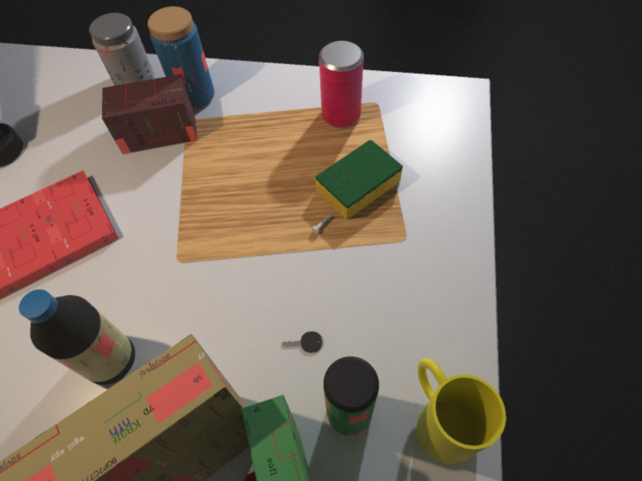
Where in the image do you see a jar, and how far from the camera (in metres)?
(181, 52), 0.738 metres

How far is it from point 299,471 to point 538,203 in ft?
4.961

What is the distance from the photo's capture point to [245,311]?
64.4cm

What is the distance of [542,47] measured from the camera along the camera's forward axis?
2.066 meters

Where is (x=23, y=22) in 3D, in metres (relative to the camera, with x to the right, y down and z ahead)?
(-1.399, -1.029, 2.292)

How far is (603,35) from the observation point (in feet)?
6.860

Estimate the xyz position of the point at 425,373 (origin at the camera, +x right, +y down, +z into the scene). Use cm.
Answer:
(11.8, 15.0, 54.7)

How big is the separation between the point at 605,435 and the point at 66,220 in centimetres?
136.6

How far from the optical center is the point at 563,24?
213.9 centimetres

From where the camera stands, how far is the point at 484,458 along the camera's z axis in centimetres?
54.3

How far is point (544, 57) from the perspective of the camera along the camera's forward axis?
203.5 cm

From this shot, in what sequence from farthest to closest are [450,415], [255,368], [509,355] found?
[509,355] → [255,368] → [450,415]

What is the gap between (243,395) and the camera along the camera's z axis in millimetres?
588

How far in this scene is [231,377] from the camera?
0.599 meters

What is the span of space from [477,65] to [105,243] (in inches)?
70.58

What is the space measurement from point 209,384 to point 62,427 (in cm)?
11.1

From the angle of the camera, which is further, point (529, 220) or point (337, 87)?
point (529, 220)

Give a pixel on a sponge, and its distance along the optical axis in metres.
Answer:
[359,179], 0.704 metres

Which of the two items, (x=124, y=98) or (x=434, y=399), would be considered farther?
(x=124, y=98)

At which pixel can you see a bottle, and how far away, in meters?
(78, 336), 0.499 meters
